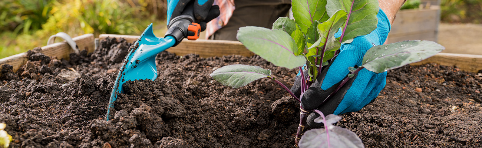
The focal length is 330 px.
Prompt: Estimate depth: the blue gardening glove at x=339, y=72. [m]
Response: 0.499 m

